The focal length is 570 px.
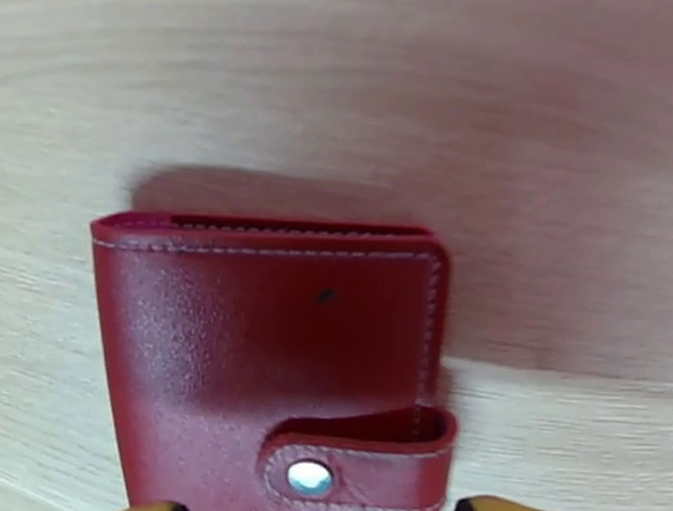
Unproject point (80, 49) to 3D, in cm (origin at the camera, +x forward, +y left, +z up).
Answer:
(11.7, 5.9, 4.8)

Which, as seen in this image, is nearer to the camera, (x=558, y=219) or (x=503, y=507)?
(x=503, y=507)

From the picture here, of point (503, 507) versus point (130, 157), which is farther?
point (130, 157)

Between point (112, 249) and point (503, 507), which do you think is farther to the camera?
point (112, 249)

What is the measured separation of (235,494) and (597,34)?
0.129m

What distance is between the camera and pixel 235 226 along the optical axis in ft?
0.394

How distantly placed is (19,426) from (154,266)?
0.298 feet

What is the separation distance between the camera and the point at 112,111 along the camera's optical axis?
12.0 centimetres

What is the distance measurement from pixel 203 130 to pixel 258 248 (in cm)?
3.1

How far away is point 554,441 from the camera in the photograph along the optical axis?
126 millimetres

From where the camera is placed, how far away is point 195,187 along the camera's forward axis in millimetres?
122

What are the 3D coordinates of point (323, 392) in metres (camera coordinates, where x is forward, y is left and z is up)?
(0.114, 0.002, -0.028)

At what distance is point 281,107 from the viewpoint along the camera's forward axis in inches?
4.51

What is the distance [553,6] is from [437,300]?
0.064 meters

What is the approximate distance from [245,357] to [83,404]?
6.4 centimetres

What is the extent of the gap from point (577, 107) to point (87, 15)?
110mm

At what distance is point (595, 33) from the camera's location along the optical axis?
10.1 cm

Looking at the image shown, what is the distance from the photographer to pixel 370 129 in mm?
113

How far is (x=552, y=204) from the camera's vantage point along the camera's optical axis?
4.41 inches

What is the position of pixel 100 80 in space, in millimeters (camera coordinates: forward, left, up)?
(118, 54, 40)

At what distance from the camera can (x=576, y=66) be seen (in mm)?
103
